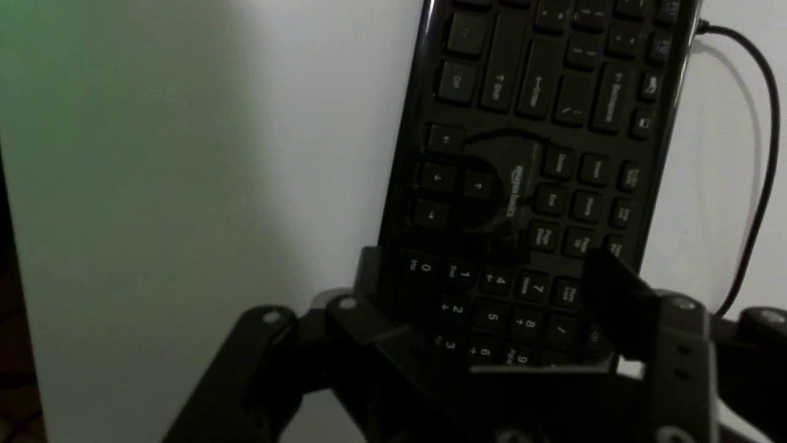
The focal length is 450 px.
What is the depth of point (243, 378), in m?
0.090
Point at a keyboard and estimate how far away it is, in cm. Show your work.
Pixel: (548, 75)
Edges: (396, 147), (655, 196)
Size in pixels = sqrt((655 - 396)^2 + (196 - 147)^2) = 264 px
Actual size ≈ 13.4 cm
Distance = focal length * actual size / size in pixels = 450 * 13.4 / 264 = 22.8 cm
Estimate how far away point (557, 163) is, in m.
0.227
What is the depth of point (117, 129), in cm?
22.7
